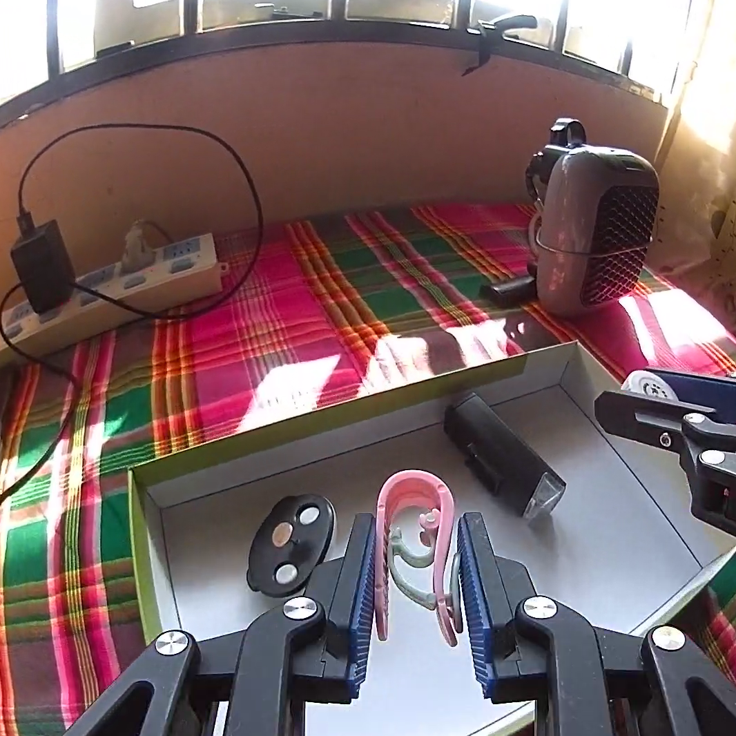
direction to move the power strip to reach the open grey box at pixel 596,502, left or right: right
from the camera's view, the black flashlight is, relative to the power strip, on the right.
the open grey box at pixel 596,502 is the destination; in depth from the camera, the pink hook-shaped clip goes farther
